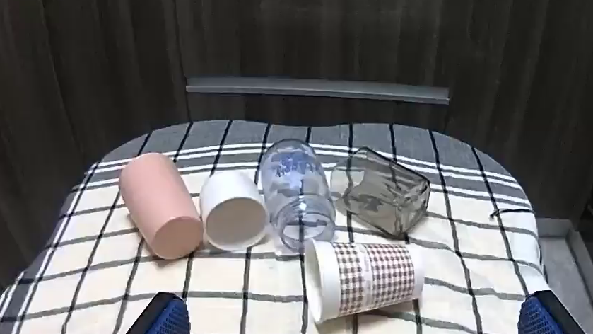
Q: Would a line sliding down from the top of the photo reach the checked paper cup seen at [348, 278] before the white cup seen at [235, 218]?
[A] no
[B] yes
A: [A] no
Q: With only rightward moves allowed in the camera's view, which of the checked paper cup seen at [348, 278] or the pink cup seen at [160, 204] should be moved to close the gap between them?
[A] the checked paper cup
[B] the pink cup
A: [B] the pink cup
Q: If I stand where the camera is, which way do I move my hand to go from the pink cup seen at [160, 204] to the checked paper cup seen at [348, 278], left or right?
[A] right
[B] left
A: [A] right
